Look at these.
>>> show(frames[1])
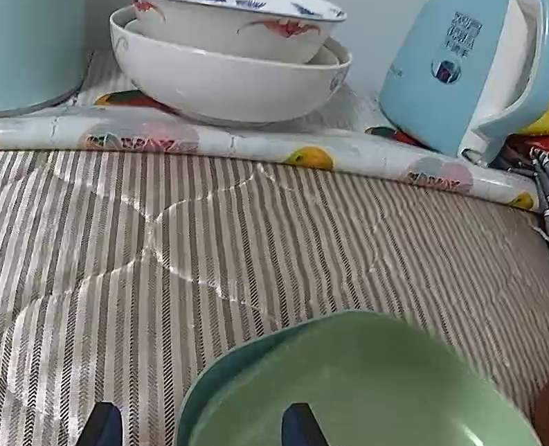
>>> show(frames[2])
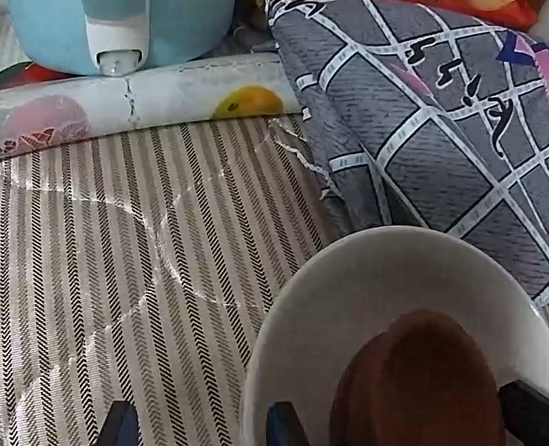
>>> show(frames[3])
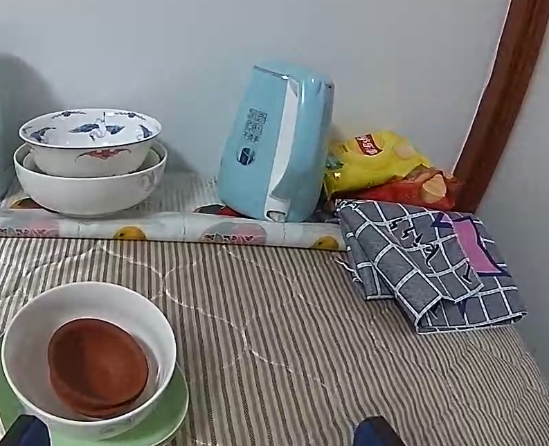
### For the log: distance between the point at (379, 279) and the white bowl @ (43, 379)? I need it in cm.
39.1

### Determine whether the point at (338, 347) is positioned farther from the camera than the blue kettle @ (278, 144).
no

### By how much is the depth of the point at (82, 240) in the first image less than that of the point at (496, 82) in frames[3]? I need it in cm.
48.6

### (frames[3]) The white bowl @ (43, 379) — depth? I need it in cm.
25.0

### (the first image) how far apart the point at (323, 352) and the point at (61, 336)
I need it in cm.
12.5

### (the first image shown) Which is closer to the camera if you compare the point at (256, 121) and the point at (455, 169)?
point at (256, 121)

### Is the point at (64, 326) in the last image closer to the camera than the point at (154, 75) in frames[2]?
no

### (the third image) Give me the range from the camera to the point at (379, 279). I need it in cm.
50.9

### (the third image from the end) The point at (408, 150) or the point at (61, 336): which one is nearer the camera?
point at (61, 336)

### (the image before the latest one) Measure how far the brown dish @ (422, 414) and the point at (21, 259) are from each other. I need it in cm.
17.0

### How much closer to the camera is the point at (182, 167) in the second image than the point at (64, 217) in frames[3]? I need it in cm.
25.2

